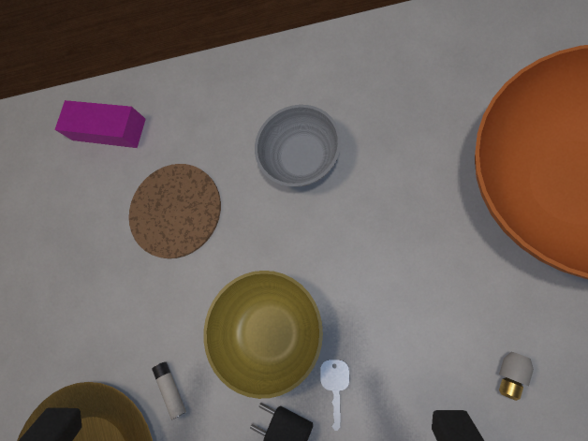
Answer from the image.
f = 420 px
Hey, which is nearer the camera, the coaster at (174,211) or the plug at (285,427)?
The plug.
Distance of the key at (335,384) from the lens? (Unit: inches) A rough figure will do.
15 in.
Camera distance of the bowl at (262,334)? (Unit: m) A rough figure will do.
0.39 m.
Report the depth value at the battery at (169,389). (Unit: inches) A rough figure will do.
15 in.
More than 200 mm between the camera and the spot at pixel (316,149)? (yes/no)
Yes.
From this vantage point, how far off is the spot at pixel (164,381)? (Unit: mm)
393 mm.
